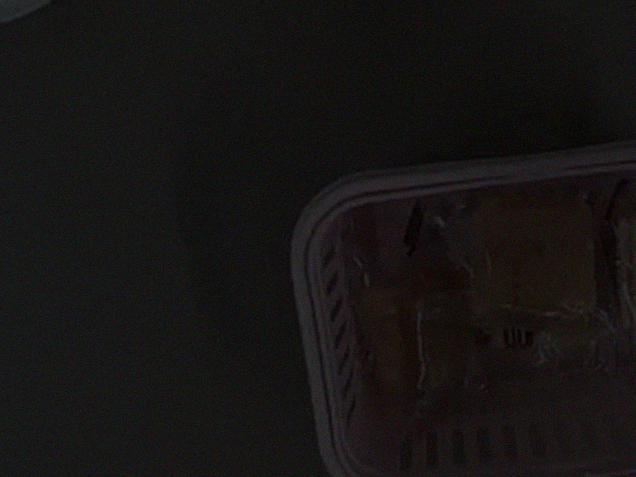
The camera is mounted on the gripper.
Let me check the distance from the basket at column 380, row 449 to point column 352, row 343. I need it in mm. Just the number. 69
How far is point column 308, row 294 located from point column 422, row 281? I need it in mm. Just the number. 107
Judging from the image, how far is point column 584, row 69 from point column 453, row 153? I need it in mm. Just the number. 107
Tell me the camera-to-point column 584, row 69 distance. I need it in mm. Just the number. 573
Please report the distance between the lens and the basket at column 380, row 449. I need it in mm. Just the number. 535
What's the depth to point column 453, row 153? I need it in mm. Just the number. 599
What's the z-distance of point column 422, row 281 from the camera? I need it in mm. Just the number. 555
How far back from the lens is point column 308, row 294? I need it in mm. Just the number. 478
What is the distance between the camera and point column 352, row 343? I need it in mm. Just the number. 552
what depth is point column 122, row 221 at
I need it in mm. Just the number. 643
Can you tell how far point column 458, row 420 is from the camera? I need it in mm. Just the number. 560
